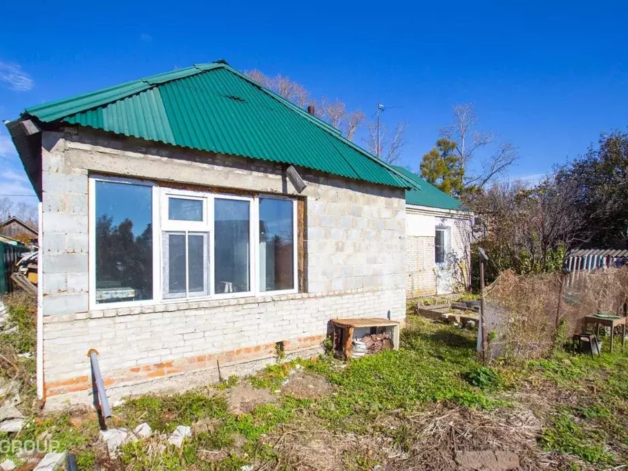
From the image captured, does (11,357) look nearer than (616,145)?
Yes

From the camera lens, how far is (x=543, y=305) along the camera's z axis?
6766 millimetres

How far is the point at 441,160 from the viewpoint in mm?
27663

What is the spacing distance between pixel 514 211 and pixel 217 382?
1398cm

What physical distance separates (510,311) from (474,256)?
1035cm

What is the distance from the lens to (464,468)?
11.7 feet

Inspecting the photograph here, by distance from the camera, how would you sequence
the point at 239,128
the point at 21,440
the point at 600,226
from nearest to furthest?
the point at 21,440 < the point at 239,128 < the point at 600,226

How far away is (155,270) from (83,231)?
3.22 feet

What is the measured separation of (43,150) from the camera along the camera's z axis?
422 cm

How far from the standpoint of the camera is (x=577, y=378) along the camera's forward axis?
19.5ft

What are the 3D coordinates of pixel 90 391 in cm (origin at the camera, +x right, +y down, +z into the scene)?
(-260, 182, 445)

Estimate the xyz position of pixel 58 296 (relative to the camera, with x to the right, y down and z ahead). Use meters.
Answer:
(-2.87, 0.69, 4.27)

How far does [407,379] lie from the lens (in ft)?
18.7

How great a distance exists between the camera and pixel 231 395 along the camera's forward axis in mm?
5099

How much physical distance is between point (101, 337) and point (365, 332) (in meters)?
4.32

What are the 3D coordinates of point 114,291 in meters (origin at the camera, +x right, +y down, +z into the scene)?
(-2.48, 0.70, 4.74)

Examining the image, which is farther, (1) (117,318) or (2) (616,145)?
(2) (616,145)

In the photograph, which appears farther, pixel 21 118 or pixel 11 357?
pixel 11 357

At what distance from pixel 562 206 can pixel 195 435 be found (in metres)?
15.9

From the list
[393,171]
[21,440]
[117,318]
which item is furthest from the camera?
[393,171]

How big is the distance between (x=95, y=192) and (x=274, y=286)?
117 inches

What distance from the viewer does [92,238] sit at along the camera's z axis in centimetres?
456

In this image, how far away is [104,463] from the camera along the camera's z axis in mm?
3558
